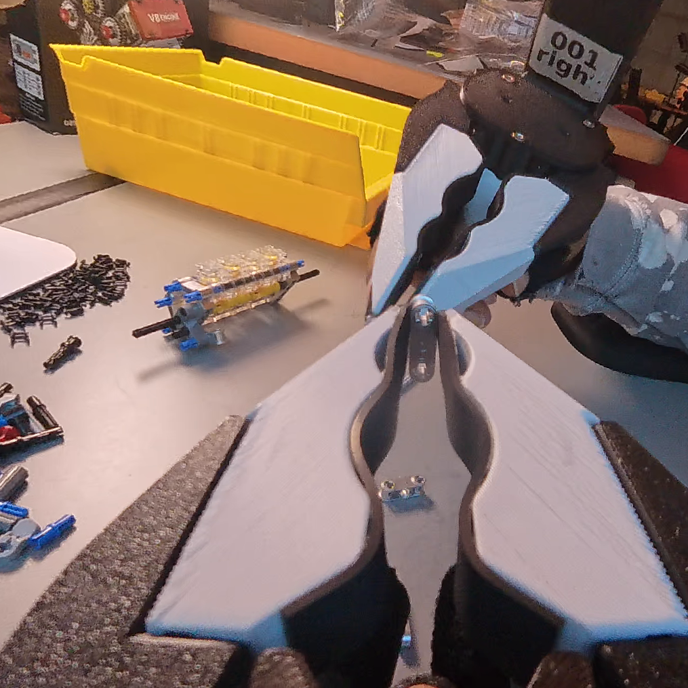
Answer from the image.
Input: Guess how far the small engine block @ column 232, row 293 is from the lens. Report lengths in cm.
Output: The camera is 35.4 cm from the small engine block @ column 232, row 293.
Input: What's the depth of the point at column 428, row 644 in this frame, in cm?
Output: Somewhere near 19.8 cm.
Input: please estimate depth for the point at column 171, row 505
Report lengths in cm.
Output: That's 8.3 cm.
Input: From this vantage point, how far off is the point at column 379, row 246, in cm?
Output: Its depth is about 20.3 cm.
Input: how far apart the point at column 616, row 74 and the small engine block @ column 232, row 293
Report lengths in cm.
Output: approx 23.9 cm
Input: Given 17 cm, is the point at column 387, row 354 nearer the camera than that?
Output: Yep
